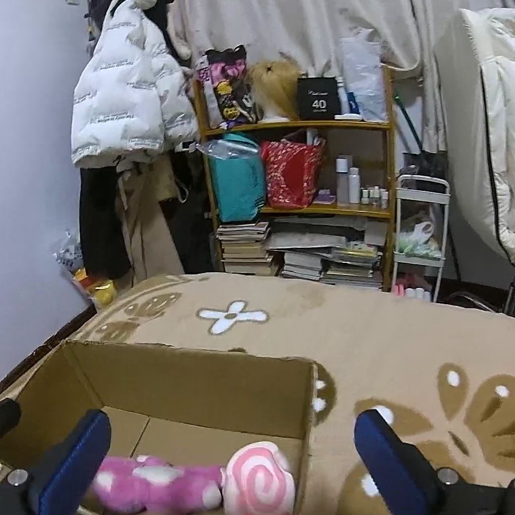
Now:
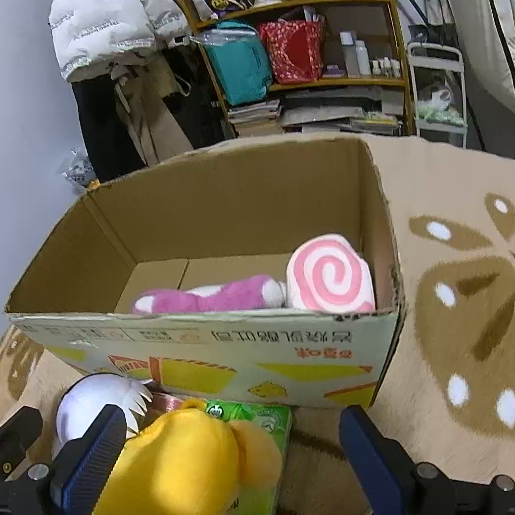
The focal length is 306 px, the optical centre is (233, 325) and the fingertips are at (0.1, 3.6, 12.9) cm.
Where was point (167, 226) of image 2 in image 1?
[134, 390]
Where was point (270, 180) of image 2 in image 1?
[227, 381]
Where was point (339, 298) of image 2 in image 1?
[264, 506]
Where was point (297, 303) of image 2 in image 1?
[231, 502]
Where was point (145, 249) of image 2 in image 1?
[112, 397]
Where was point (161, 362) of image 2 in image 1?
out of view
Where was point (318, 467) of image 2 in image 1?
out of view
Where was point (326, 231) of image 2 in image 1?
[269, 430]
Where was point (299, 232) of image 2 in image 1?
[248, 421]
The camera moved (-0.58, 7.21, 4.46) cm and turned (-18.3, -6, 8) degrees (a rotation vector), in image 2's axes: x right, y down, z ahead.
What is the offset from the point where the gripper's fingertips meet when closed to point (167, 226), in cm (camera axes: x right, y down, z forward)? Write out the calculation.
Match in image 1: (134, 390)
Lens distortion: too large to triangulate
Depth ≈ 27.2 cm
Right of the camera ≈ -6.1 cm
Down from the camera ≈ -9.3 cm
Offset = (right, down, depth) − fingertips = (-6.1, -9.3, 27.2) − (0.1, 3.6, 12.9) = (-6.2, -12.9, 14.3) cm
Between the fingers? no
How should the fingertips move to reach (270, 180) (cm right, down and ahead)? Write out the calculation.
Match in image 1: (227, 381)
Lens distortion: too large to triangulate
Depth ≈ 20.9 cm
Right of the camera ≈ 2.8 cm
Down from the camera ≈ -10.9 cm
Offset = (right, down, depth) − fingertips = (2.8, -10.9, 20.9) − (0.1, 3.6, 12.9) = (2.7, -14.5, 8.0) cm
Between the fingers? no
